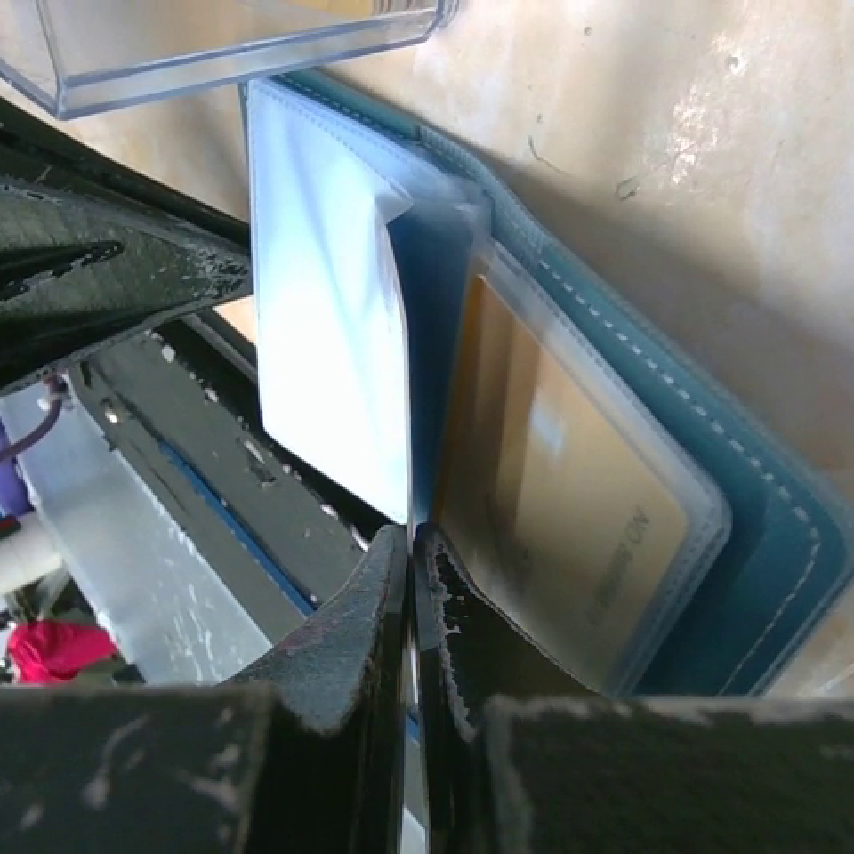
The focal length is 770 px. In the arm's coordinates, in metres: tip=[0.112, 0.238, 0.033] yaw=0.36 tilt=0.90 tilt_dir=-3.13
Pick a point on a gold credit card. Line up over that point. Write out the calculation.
Gold credit card: pixel (557, 507)
Going straight down, the gripper lands at: (466, 509)
Gap right in the image: about 0.022 m
Gap up in the image: about 0.014 m
Image right, in the arm's axes = (cos(yaw), sin(yaw)) = (cos(0.36), sin(0.36)) = (0.936, 0.352)
Image up, in the arm's axes = (-sin(yaw), cos(yaw)) = (-0.352, 0.936)
Move = gap right * image right + gap up * image up = 0.022 * (0.936, 0.352) + 0.014 * (-0.352, 0.936) = (0.016, 0.021) m
Target = tip + move = (0.112, 0.238) + (0.016, 0.021) = (0.128, 0.259) m
Length of the move = sqrt(0.016^2 + 0.021^2) = 0.026 m
Lined up to begin with (within 0.02 m)? 0.026 >= 0.02, so no
